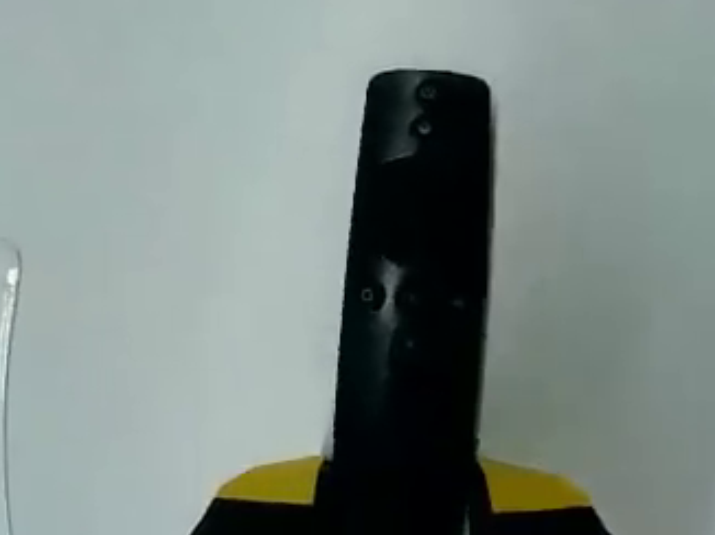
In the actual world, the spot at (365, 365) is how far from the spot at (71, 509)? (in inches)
roughly 5.9in
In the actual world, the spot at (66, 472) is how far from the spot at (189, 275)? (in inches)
roughly 4.1in
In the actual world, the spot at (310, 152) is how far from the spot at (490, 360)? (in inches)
roughly 3.4in
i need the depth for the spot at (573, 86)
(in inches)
roughly 5.4in
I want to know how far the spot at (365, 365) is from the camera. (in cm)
roughly 11.2cm
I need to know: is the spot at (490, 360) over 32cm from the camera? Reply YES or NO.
NO
